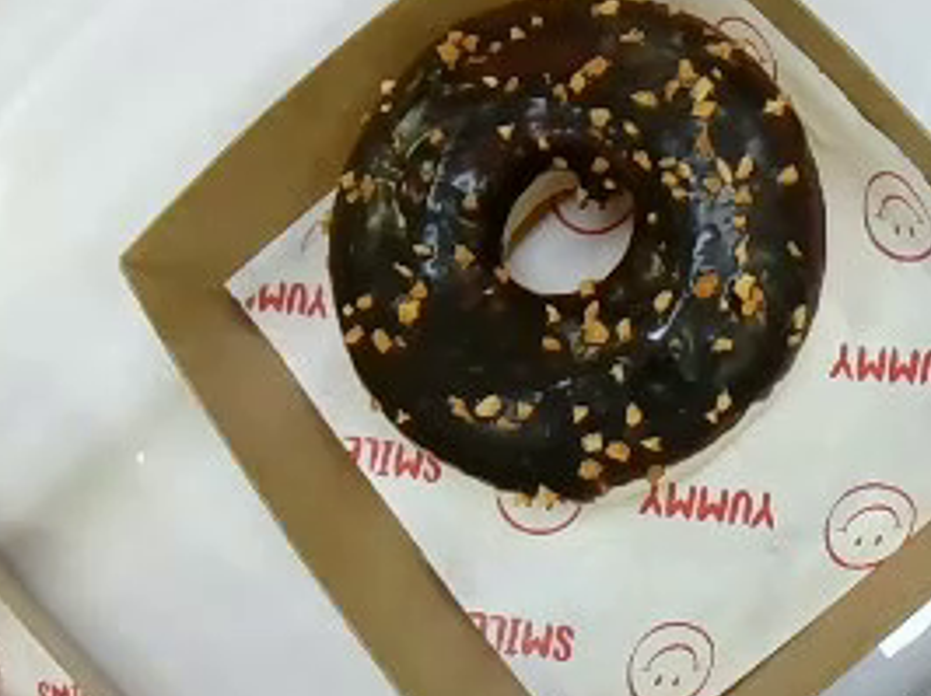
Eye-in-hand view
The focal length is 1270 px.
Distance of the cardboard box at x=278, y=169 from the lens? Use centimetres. Maybe 24.5 centimetres.
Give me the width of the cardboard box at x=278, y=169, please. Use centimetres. About 13.3 centimetres.
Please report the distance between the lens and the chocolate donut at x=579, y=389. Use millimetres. 212 millimetres from the camera.
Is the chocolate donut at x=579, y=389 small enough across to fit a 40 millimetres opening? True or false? false
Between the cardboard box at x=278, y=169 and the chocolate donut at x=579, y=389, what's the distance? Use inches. approx 3.2 inches
